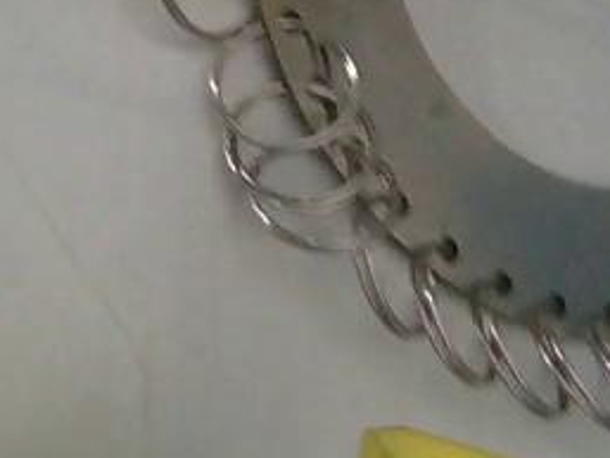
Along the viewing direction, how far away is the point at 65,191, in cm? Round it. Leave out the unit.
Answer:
13
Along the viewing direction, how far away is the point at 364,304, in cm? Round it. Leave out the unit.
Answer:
15
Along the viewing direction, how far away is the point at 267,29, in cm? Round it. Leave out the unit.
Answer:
15
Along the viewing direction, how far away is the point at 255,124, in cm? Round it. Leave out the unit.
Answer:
15
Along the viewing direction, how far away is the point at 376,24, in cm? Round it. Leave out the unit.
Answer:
16
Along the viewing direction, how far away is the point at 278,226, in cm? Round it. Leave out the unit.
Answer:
15
